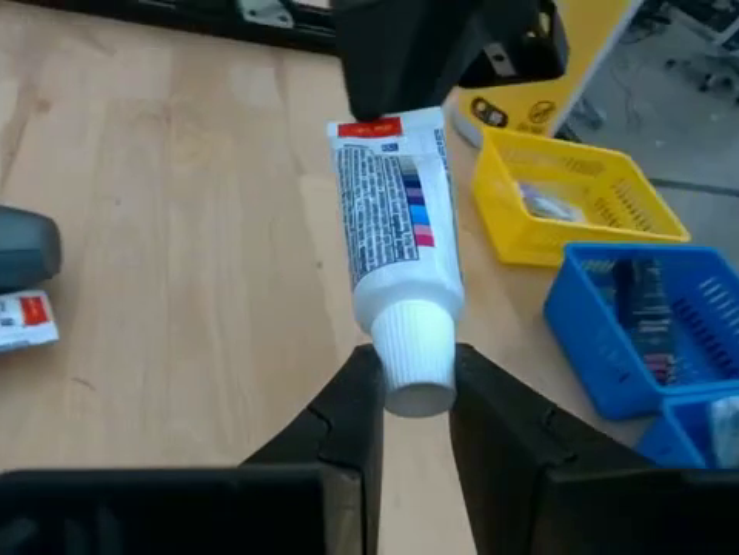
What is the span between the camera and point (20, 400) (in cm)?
22.4

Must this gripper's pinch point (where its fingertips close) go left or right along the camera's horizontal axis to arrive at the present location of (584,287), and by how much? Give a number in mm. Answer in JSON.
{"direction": "right", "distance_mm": 126}

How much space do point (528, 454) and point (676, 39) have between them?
17.644 feet

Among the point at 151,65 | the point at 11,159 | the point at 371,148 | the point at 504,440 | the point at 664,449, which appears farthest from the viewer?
the point at 151,65

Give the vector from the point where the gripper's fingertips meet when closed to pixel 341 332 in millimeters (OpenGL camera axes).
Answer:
(-26, -14, -195)

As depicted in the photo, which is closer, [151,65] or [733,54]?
[151,65]

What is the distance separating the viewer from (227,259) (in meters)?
0.315

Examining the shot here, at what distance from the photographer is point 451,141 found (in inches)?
19.57

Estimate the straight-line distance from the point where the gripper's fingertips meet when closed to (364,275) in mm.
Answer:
22

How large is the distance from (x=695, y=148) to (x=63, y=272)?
3.377 metres

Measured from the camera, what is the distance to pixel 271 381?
0.881 ft

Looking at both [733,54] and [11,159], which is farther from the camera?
[733,54]

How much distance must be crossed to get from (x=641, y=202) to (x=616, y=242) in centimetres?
10.8

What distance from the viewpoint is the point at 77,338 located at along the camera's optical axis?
0.824 ft

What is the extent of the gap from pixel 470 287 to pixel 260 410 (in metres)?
0.180

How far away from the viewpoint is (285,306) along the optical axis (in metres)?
0.305

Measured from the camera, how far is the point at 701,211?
2362 mm

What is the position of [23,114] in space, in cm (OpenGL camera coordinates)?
(-24.3, 11.4, -34.4)

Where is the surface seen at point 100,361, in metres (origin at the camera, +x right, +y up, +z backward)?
(-0.135, -0.042, -0.247)

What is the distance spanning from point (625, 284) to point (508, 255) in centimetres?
8.3

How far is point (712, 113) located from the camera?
338.5cm

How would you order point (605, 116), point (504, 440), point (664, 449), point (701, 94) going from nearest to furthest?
point (504, 440) < point (664, 449) < point (605, 116) < point (701, 94)

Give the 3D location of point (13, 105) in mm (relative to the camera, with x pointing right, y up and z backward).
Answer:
(-253, 122, -347)

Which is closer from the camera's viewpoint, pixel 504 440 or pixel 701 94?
pixel 504 440

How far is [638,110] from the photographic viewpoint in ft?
9.821

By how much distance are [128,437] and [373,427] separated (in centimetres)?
20.1

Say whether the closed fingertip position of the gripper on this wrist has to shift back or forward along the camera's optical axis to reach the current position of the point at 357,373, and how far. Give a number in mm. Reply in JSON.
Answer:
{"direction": "back", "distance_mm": 20}
